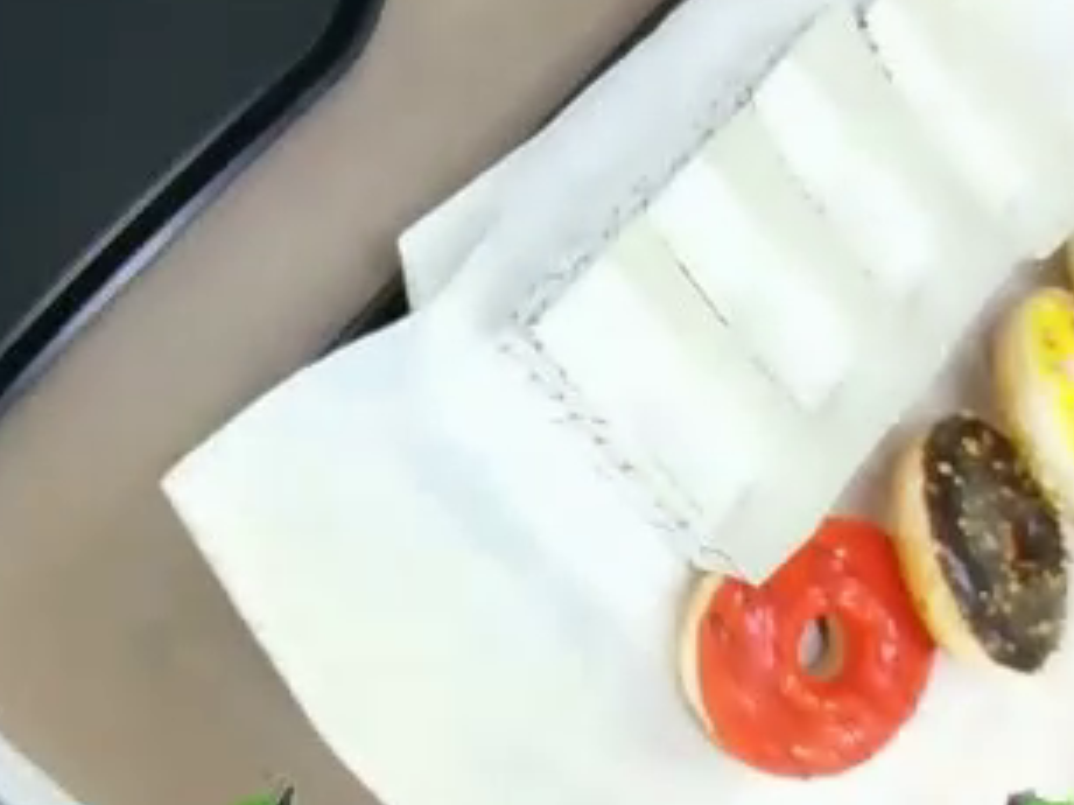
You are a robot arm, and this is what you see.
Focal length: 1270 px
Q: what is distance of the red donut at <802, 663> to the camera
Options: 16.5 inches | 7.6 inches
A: 16.5 inches
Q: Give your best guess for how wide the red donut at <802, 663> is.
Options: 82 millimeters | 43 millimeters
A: 82 millimeters
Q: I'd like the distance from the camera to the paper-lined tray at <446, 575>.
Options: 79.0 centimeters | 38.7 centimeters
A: 38.7 centimeters
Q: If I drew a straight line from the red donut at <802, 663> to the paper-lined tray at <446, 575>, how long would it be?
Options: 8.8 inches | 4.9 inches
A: 4.9 inches
